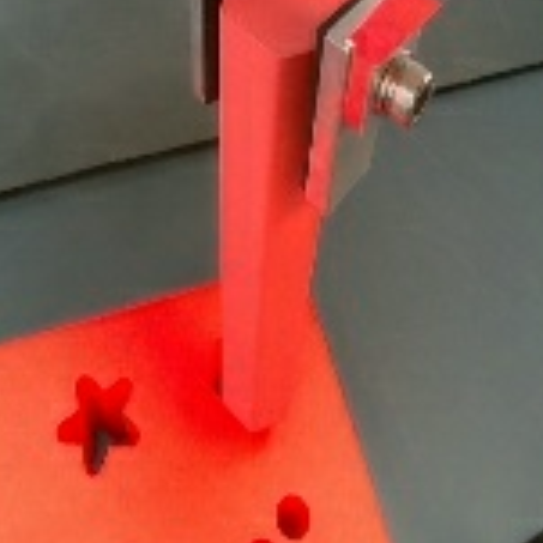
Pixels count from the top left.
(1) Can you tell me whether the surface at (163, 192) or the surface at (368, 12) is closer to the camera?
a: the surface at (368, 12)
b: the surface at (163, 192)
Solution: a
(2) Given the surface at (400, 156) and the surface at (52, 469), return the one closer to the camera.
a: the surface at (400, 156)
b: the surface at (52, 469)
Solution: b
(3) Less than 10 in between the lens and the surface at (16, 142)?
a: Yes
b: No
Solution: b
